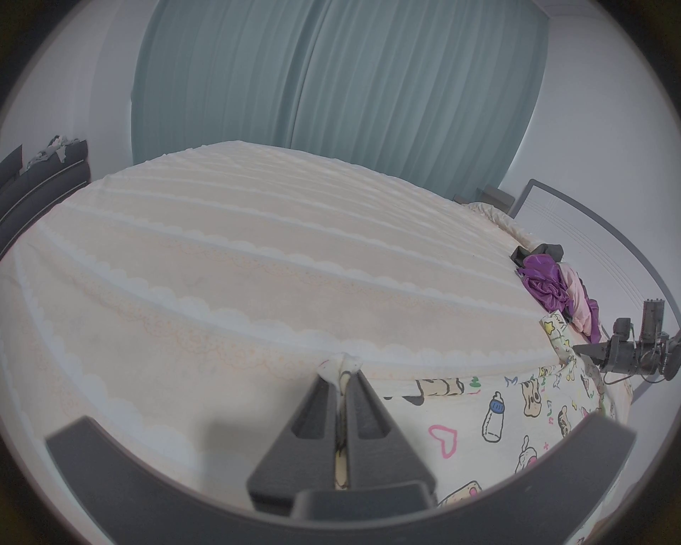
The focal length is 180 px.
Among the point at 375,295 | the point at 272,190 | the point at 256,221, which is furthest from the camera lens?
the point at 272,190

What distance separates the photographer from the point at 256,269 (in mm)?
142

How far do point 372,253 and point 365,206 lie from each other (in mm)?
171

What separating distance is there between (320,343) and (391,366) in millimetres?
47

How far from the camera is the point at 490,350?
13.8cm

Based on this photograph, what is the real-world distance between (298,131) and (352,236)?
119.7 centimetres

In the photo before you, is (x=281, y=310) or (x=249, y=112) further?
(x=249, y=112)

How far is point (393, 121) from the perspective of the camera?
969mm

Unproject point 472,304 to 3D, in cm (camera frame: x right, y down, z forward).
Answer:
(15.9, 3.9, 18.8)

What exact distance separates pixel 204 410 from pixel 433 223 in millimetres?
484

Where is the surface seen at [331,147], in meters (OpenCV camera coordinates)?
(-0.054, -0.829, 1.081)

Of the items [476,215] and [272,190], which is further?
[476,215]

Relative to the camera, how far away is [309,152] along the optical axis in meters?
1.092

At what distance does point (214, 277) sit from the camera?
4.85 inches

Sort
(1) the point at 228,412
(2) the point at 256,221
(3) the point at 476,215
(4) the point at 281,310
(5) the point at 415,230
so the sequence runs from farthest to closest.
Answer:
1. (3) the point at 476,215
2. (5) the point at 415,230
3. (2) the point at 256,221
4. (4) the point at 281,310
5. (1) the point at 228,412

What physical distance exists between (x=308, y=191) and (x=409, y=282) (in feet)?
0.831

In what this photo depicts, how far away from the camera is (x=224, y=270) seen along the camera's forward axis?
0.131m

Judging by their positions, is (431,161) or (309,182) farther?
(431,161)

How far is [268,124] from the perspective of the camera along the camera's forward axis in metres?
0.945

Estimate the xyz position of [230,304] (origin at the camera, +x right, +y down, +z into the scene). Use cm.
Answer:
(-7.3, 2.2, 11.1)

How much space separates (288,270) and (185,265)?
8.7 cm

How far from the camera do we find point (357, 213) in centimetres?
30.0

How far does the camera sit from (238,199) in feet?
0.766
